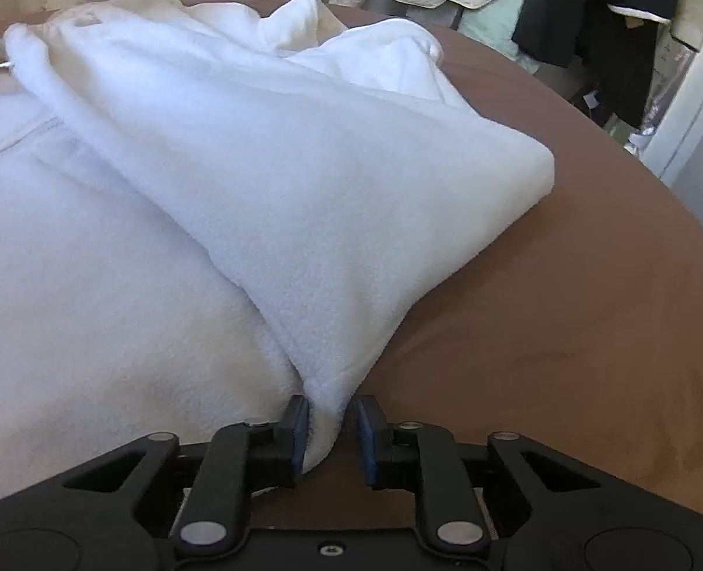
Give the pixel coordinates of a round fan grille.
I don't see any round fan grille in this image.
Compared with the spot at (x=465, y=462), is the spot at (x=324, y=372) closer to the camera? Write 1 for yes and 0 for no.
0
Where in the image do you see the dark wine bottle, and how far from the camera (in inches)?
I don't see the dark wine bottle anywhere in the frame.
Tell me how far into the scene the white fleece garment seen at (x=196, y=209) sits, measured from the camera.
6.5 inches
